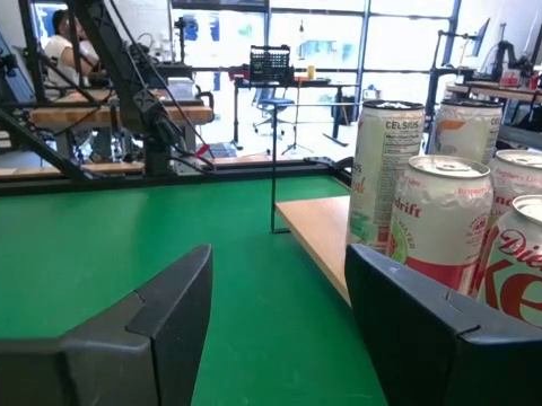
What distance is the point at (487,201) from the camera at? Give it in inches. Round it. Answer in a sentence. The point at (487,201) appears at a camera distance of 10 inches.
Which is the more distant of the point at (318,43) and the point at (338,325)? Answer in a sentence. In terms of distance to the camera, between the point at (318,43) and the point at (338,325) the larger belongs to the point at (318,43).
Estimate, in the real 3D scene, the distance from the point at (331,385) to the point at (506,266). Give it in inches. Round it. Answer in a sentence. The vector from the point at (331,385) to the point at (506,266) has a length of 7 inches.
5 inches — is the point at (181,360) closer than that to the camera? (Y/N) Y
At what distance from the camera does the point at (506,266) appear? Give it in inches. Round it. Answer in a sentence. As far as I can tell, the point at (506,266) is 8 inches from the camera.
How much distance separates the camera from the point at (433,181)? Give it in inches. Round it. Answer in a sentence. From where the picture was taken, the point at (433,181) is about 10 inches away.
